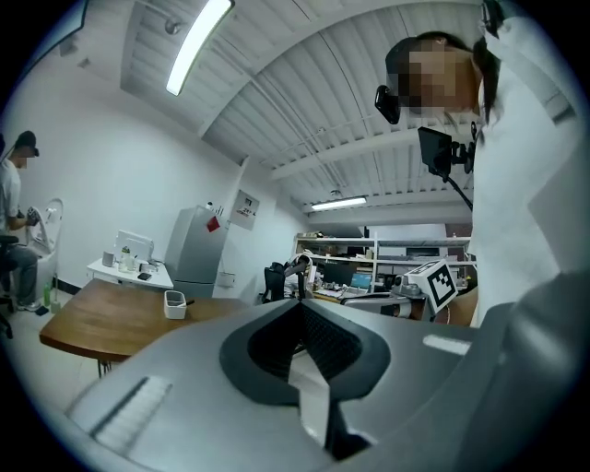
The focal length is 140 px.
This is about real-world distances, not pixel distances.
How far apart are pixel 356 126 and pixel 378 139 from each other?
356mm

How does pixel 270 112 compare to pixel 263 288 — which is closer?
pixel 270 112

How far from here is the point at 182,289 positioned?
3.896 ft

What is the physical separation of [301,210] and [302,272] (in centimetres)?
282.8

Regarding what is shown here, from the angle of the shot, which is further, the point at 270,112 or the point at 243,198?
the point at 243,198

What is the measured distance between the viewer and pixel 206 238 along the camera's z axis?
4.800ft

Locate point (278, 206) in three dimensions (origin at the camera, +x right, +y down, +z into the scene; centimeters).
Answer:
(-44.0, -66.9, 337.2)

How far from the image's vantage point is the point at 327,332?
0.231 feet

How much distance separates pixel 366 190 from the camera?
2.922 meters

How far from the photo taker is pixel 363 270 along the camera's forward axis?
8.434 feet

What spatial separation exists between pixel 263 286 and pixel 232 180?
7.013 feet

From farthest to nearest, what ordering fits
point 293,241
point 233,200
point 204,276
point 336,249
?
point 293,241 > point 336,249 > point 233,200 > point 204,276

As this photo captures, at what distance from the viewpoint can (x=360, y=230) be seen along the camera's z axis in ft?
13.769

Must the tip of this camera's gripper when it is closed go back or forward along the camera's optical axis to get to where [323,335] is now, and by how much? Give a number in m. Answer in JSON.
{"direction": "back", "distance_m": 0.037}

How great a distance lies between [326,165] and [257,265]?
228.2cm

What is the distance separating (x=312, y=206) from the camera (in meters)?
3.193

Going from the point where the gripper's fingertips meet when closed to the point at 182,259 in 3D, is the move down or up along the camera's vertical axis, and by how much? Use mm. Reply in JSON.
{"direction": "down", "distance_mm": 225}

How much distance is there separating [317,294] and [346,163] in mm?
2312

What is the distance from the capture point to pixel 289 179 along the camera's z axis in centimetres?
310.7

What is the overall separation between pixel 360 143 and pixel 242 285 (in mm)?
2958

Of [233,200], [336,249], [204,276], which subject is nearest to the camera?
[204,276]

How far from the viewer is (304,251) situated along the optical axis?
3.660m

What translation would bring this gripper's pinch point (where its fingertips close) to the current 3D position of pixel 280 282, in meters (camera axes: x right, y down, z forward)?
(-0.275, 0.776, 2.127)

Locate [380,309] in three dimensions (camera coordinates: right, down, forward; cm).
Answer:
(12.9, 11.8, 17.9)

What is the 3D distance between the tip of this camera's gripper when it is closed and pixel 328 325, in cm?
4.1

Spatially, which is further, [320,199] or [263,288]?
[320,199]

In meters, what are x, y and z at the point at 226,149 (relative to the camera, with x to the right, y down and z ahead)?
(-1.331, -1.580, 2.237)
